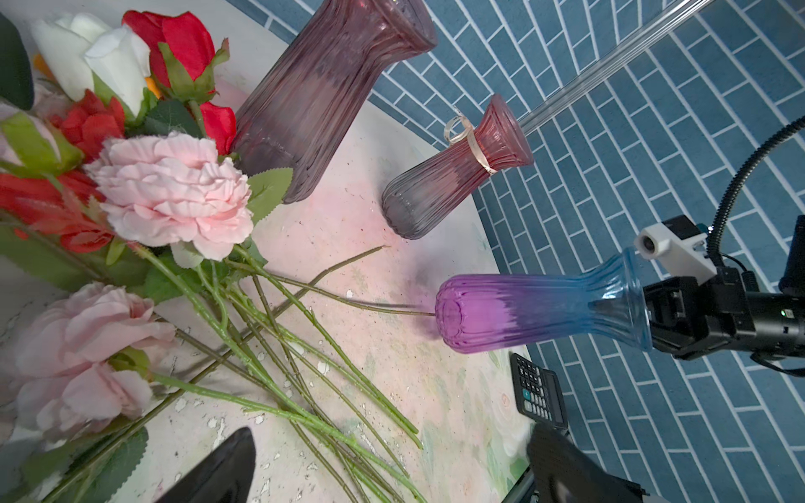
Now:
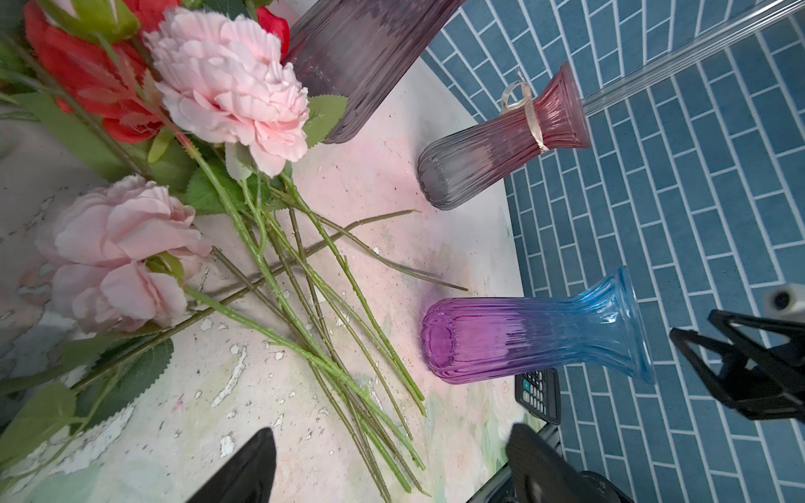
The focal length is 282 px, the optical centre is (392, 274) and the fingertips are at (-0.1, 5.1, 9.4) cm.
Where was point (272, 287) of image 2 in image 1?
[240, 356]
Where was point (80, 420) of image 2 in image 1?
out of view
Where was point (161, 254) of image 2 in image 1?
[124, 350]
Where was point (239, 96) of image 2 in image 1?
[175, 203]
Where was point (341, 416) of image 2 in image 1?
[329, 469]
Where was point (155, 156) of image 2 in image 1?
[113, 259]
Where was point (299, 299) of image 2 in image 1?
[273, 360]
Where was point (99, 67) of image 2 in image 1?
[47, 200]
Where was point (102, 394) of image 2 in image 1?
[76, 499]
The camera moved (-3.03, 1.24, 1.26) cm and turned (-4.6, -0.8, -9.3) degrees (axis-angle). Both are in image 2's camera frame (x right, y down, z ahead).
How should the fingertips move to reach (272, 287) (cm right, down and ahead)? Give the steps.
In image 1: (240, 356)
Lens distortion: small
With the camera's turn undone = (240, 356) rotated by (4.6, 0.8, 9.3) degrees = (238, 307)
Parallax in x = 238 − 272 = -34 px
Pixels from centre = 238 − 392 = -154 px
Depth = (focal length × move right − pixels from centre × move ahead) / parallax = (282 × (-3.03) − (-154) × 1.26) / (-34) = (-854.46 − (-194.04)) / (-34) = -660.42 / (-34) = 19.4 cm
Right of the camera = (x − centre x) × depth / focal length = (272 − 392) × 19.4 / 282 = -8.3 cm
Down from the camera = (y − centre y) × depth / focal length = (287 − 274) × 19.4 / 282 = 0.9 cm
Offset = (right, down, depth) − fingertips = (-8.3, 0.9, 19.4) − (-0.1, 5.1, 9.4) = (-8.2, -4.2, 10.0) cm
Between the fingers? no
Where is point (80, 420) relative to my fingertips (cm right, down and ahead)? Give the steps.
In image 1: out of view, so can't triangulate
Depth by eye ≈ 13.5 cm
Right of the camera ≈ -15.0 cm
Down from the camera ≈ 6.5 cm
Offset = (right, down, depth) − fingertips = (-15.0, 6.5, 13.5) − (-0.1, 5.1, 9.4) = (-14.9, 1.4, 4.1) cm
Between the fingers? no
